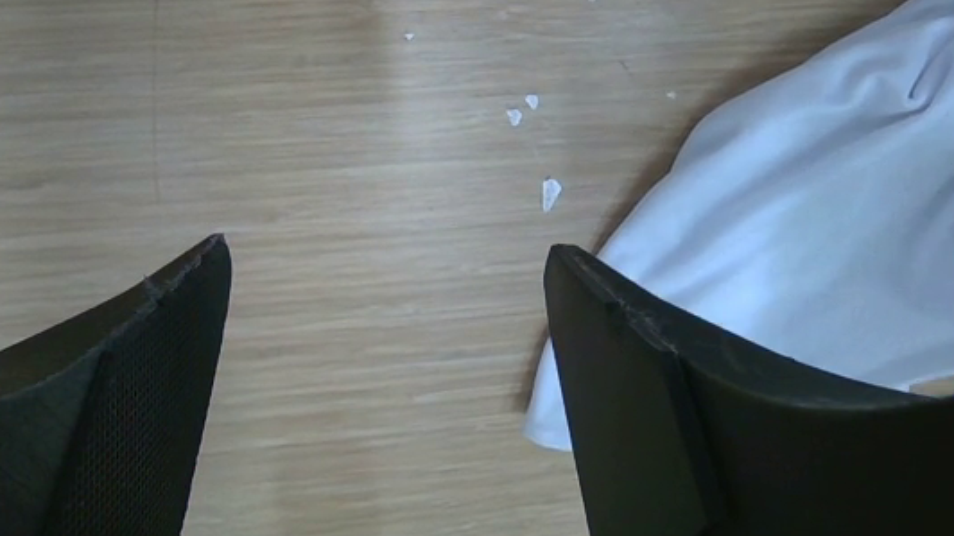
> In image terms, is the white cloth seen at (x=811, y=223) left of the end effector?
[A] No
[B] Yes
A
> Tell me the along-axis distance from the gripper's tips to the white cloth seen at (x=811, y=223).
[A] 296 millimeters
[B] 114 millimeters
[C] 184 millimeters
B
